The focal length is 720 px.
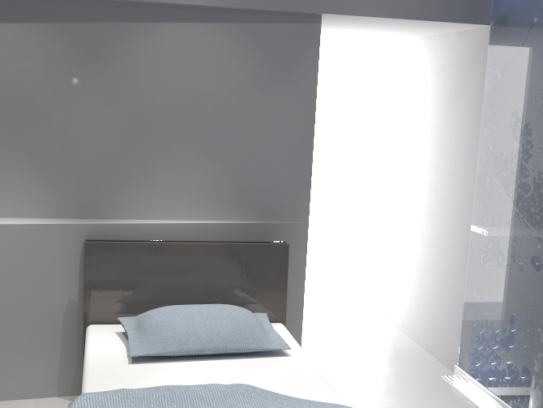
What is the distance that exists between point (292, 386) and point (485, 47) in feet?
7.47

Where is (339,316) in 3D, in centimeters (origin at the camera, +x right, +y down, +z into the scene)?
(50, 83, 533)

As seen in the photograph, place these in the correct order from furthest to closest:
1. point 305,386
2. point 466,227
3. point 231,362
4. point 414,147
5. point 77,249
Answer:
point 414,147, point 466,227, point 77,249, point 231,362, point 305,386

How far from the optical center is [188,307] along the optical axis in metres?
3.29

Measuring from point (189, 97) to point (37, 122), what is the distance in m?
0.77

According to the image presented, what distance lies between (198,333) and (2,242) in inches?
42.9

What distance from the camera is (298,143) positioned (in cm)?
385

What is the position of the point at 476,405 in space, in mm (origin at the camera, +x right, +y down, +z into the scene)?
(1081, 1061, 3866)

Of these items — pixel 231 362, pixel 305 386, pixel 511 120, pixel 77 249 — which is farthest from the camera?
pixel 511 120

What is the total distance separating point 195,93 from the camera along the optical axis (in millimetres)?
3690

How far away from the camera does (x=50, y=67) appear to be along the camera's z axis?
11.5ft

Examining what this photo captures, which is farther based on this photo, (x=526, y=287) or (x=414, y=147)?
(x=414, y=147)

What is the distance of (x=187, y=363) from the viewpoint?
303cm

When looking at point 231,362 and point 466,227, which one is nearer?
point 231,362

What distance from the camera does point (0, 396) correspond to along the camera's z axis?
351cm

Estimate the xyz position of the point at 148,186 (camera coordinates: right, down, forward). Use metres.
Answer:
(-0.64, -0.09, 3.70)

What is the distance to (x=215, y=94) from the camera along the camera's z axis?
371 cm

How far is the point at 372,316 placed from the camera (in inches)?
212

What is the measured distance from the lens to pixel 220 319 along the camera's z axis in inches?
127

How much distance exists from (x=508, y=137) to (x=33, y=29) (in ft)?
8.05

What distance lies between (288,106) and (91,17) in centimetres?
110

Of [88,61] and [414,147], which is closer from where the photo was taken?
[88,61]

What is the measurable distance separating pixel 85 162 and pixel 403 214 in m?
2.39
